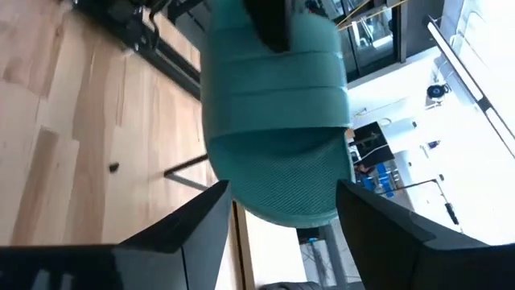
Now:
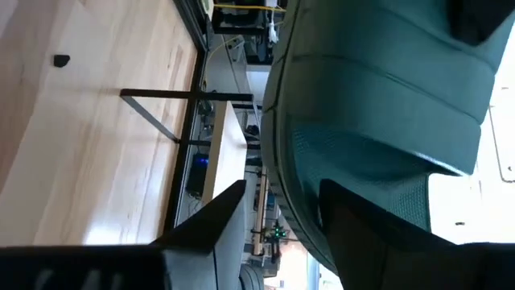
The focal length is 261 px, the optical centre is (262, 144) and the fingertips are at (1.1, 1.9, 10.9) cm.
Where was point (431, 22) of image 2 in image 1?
[257, 51]
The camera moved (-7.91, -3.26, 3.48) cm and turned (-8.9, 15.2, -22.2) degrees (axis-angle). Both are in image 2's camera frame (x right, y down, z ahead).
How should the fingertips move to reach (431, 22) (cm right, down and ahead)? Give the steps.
Match in image 1: (257, 51)
Lens distortion: small
With the camera's turn undone = (257, 51) rotated by (8.9, -15.2, 22.2) degrees = (233, -8)
Parallax in x = 233 − 431 = -198 px
Pixels from centre = 233 − 262 = -29 px
Depth = (focal length × move right − pixels from centre × move ahead) ÷ parallax = (261 × (-7.91) − (-29) × 3.48) ÷ (-198) = (-2064.51 − (-100.92)) ÷ (-198) = -1963.59 ÷ (-198) = 9.9 cm
Right of the camera = (x − centre x) × depth ÷ focal length = (431 − 262) × 9.9 ÷ 261 = 6.4 cm
Down from the camera = (y − centre y) × depth ÷ focal length = (22 − 144) × 9.9 ÷ 261 = -4.6 cm
Offset = (right, down, depth) − fingertips = (6.4, -4.6, 9.9) − (1.1, 1.9, 10.9) = (5.3, -6.5, -1.0) cm
Between the fingers? no
